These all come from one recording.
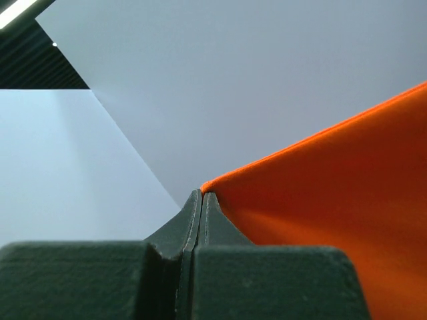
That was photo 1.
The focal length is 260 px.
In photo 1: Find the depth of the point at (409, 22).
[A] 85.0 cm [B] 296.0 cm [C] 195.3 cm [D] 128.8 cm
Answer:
[A]
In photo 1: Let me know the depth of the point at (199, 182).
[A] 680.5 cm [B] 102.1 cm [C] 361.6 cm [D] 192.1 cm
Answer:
[B]
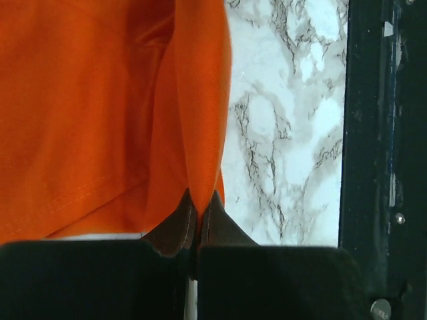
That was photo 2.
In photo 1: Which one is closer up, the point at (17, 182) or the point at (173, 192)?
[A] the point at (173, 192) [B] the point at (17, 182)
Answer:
[B]
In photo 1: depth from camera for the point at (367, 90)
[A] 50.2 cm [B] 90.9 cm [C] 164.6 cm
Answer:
[B]
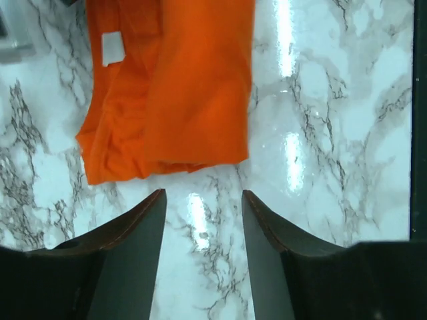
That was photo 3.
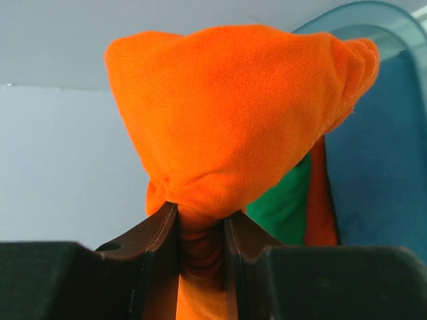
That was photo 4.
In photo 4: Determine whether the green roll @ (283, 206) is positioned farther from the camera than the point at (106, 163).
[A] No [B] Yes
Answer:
[A]
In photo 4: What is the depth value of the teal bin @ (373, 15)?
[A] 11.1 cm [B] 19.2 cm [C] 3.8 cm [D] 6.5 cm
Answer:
[B]
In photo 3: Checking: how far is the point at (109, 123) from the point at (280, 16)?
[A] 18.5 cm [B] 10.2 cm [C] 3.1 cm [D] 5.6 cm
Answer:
[A]
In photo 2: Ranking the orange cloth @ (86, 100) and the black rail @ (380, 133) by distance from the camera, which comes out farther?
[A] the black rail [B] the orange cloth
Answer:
[A]
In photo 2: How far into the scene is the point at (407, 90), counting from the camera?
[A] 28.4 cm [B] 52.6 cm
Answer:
[A]
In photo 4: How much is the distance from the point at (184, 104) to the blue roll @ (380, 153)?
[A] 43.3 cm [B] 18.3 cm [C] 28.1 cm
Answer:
[B]
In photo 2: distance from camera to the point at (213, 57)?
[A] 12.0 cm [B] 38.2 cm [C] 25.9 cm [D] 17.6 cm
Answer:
[A]
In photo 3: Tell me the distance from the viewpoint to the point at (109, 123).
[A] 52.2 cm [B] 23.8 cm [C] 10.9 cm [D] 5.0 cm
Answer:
[B]
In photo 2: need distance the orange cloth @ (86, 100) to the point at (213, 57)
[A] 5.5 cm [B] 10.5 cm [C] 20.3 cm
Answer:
[B]
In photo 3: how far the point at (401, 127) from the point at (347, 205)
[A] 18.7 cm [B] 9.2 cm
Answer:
[B]
